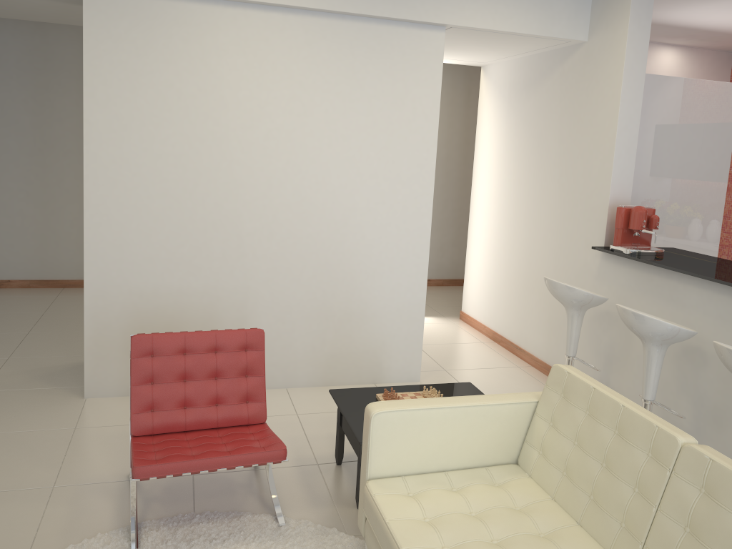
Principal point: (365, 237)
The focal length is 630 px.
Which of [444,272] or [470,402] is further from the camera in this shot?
[444,272]

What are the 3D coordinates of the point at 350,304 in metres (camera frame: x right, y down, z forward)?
(-0.12, 0.52, 4.83)

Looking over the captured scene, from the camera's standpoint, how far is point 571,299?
4.30 m

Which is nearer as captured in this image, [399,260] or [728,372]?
[728,372]

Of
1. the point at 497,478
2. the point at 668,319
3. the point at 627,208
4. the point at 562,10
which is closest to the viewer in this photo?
the point at 497,478

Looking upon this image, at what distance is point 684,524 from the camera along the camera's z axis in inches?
80.0

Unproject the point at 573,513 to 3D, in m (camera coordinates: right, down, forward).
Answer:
(0.81, 1.08, 2.47)

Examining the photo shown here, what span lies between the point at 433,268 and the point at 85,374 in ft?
17.3

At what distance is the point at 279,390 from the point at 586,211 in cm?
274

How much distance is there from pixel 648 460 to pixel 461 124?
6.73 m

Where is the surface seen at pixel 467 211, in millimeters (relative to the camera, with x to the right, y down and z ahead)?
(1400, -358, 8757)

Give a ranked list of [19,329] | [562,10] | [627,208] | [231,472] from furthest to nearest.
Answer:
[19,329] → [562,10] → [627,208] → [231,472]

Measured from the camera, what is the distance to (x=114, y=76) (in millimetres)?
4145

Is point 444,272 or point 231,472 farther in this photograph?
point 444,272

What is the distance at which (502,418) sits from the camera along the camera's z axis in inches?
112

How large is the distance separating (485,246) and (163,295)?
11.2ft

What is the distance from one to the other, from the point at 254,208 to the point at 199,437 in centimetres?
181

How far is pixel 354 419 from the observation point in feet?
10.9

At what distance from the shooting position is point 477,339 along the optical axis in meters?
6.36

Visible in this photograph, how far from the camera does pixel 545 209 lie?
548 cm

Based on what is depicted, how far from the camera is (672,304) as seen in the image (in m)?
4.06

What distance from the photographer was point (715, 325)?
12.2ft

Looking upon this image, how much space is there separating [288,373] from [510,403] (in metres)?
2.31
